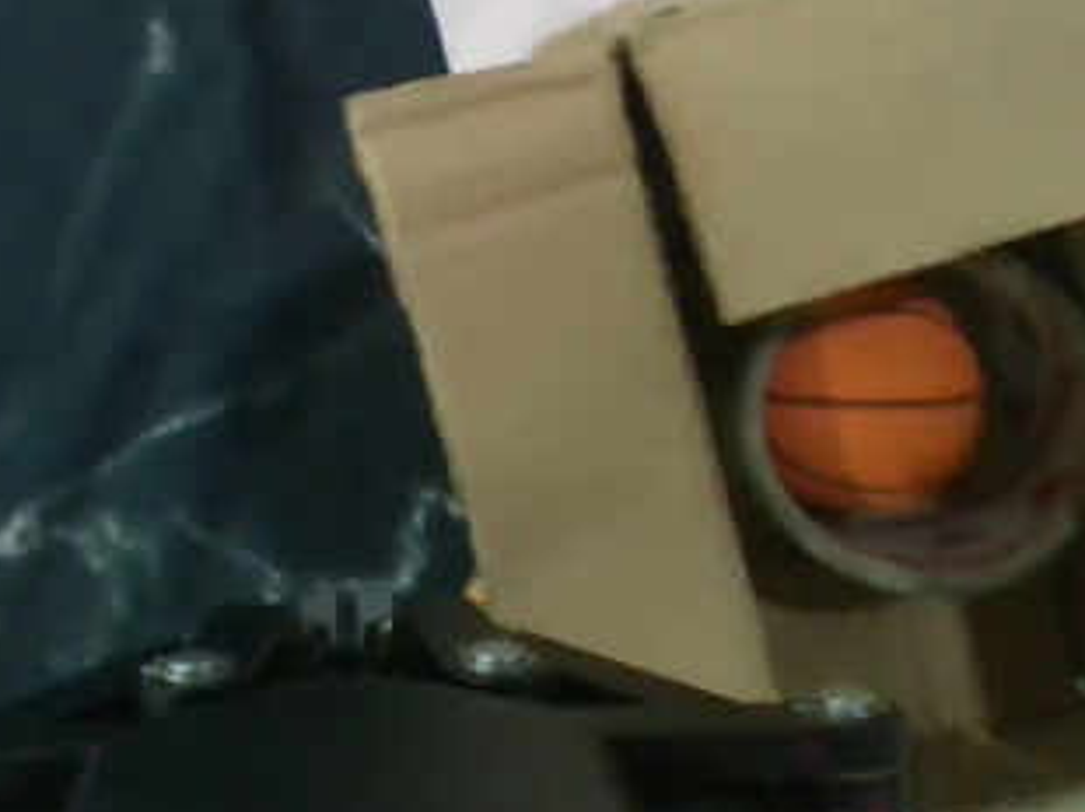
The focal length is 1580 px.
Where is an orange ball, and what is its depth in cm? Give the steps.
Location: (873, 414)
Edges: (768, 399), (981, 399)
Apparent size = 981 - 768 = 213 px
Actual size ≈ 5.2 cm
Depth = focal length · actual size / apparent size = 1580 · 5.2 / 213 = 38.6 cm
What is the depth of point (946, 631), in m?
0.430
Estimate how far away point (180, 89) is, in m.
0.431
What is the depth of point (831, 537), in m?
0.380
